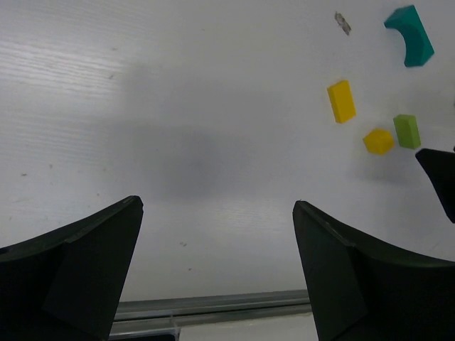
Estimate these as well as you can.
- Moving sideways, through which edge could the smaller yellow block near (378, 141) leave the frame after the shorter trip: left or right?
= right
- To blur out the lime-green block near (407, 128) for privacy, which half of the image should I blur, right or left?
= right
- If this photo were mirrored side-to-side, on which side of centre would the lime-green block near (407, 128) be: left or right?
= left
- After giving the photo a quarter turn to the right, is the gripper above or below the smaller yellow block near (378, 141)?
= above
